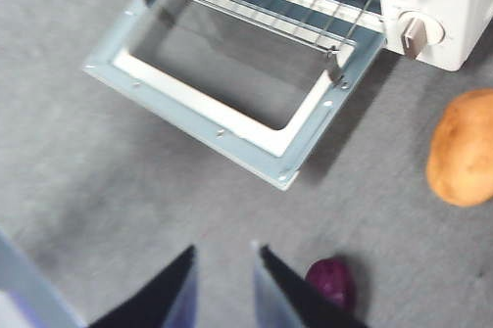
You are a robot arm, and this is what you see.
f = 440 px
Quick one: lateral offset from the jaws to the potato at (476,144)?

6.9 inches to the right.

Looking down the gripper's axis, how far ahead of the tips is the potato at (476,144)?

7.4 inches.

